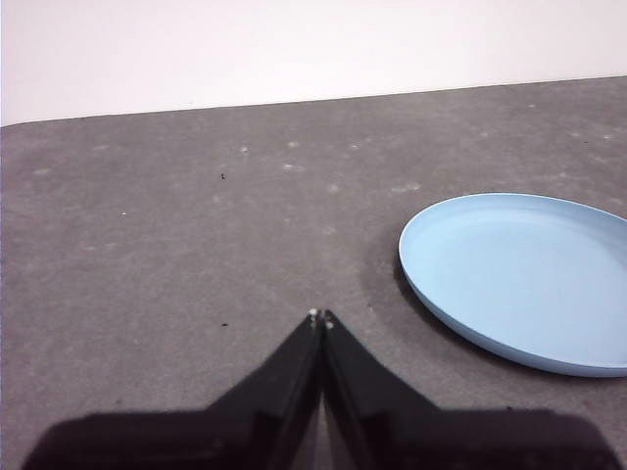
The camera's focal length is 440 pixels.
Query: depth from camera for the point at (22, 35)
Result: I'd say 0.634 meters.
Query: Work out whether the point at (177, 61) or the point at (577, 303) is the more distant one.
Result: The point at (177, 61) lies farther out.
Query: From the camera, how far is the point at (575, 235)?
Result: Around 0.373 meters.
Query: What depth does the camera see the point at (318, 30) at?
Result: Depth: 0.711 meters.
Query: Distance, the point at (575, 235) to the point at (22, 35)?
Result: Close to 0.748 meters.
Query: distance camera the point at (467, 385)
Result: Its depth is about 0.259 meters.
Query: What depth would a depth sensor at the camera report for the point at (446, 317)?
Result: Its depth is about 0.278 meters.
